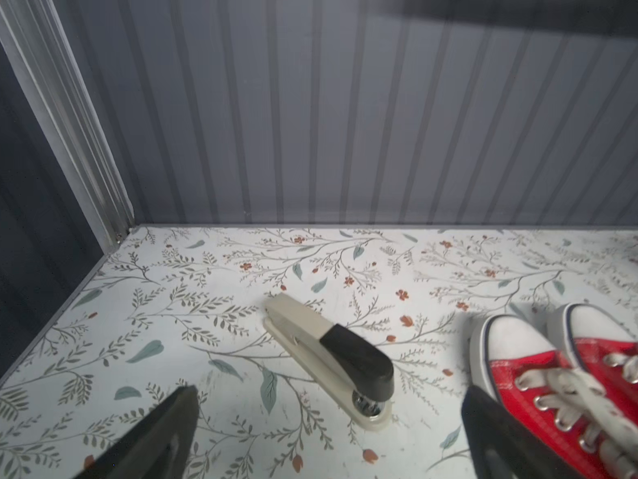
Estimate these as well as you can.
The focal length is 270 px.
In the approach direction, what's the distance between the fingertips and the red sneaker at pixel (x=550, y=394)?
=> 3.3 inches.
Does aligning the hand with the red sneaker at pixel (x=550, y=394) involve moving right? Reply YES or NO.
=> YES.
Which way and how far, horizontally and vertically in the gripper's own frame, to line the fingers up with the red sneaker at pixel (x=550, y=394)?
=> Right: 7.1 inches; down: 4.4 inches.
